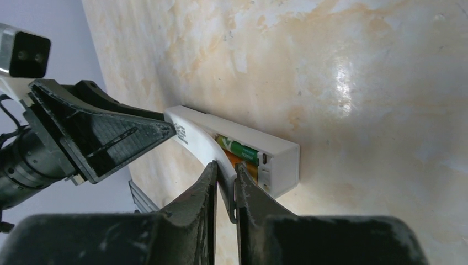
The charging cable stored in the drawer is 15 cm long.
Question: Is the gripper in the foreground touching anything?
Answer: Yes, its dark fingertips are at the curved white cover of a small device.

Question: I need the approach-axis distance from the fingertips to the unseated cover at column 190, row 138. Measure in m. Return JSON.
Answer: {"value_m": 0.038}

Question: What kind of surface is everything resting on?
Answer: A shiny, cream-coloured marbled surface

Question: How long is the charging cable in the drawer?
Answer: 15 cm

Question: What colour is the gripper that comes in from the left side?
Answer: It is mostly black.

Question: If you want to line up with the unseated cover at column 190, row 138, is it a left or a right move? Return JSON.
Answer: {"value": "left"}

